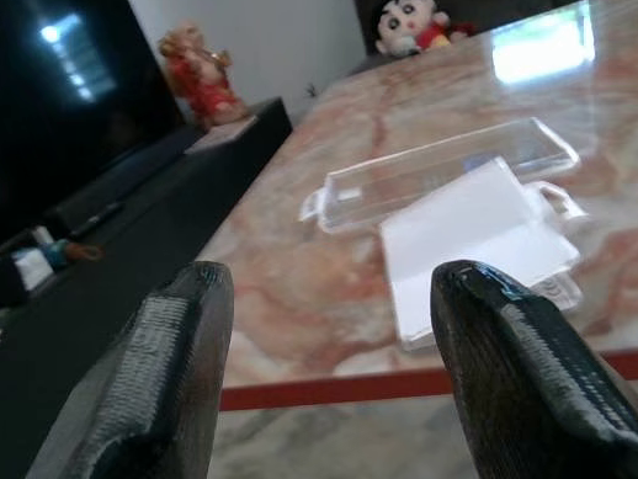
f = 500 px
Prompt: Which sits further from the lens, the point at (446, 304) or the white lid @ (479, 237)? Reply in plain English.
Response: Looks like the white lid @ (479, 237).

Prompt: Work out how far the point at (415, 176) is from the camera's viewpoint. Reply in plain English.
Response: Estimated at 0.45 m.

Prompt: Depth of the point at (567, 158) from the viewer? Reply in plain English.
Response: Close to 0.38 m.

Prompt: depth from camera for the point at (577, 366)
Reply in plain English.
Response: The depth is 0.06 m.

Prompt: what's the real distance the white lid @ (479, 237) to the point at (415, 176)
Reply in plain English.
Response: Just about 0.17 m.

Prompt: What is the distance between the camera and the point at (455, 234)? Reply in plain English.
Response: The depth is 0.29 m.

